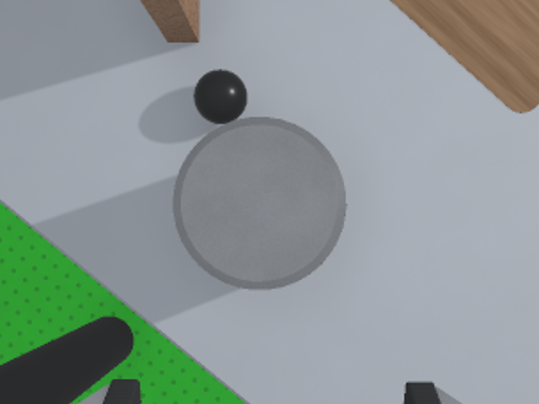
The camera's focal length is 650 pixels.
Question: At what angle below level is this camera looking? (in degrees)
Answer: 87

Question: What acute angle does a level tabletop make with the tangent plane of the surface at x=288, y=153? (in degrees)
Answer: 0

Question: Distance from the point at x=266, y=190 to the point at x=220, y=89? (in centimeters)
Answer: 10

